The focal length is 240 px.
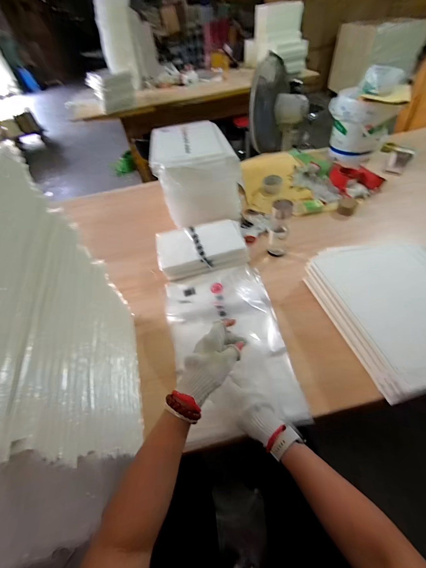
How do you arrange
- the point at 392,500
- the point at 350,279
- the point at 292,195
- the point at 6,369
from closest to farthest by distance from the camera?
the point at 6,369 → the point at 350,279 → the point at 292,195 → the point at 392,500

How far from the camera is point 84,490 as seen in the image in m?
0.278

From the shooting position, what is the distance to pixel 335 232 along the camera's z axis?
0.991 m

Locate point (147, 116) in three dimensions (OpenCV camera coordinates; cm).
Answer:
(-64.6, -164.9, 233.5)

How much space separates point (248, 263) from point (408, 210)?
64.4cm

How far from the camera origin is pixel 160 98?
226.3 cm

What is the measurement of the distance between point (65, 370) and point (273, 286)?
605mm

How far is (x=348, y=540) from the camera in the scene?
0.315 metres

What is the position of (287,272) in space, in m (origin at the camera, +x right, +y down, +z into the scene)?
(0.246, -0.037, 0.783)

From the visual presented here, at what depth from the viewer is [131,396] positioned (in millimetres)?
534

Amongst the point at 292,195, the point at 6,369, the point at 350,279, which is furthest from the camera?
the point at 292,195

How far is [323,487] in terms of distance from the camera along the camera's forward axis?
14.02 inches

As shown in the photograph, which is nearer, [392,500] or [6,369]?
[6,369]

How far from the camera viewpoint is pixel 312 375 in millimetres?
573

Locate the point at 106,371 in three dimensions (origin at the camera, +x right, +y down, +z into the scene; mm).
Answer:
(-204, 167, 456)

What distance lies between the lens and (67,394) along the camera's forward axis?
11.85 inches

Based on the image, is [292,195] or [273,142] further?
[273,142]

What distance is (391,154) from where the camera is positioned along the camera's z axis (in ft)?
3.562

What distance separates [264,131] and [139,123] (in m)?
1.604

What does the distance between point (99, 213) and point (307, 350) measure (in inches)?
40.19

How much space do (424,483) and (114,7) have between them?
3672mm

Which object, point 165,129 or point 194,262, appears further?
point 165,129

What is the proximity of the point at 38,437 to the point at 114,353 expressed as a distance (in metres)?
0.283
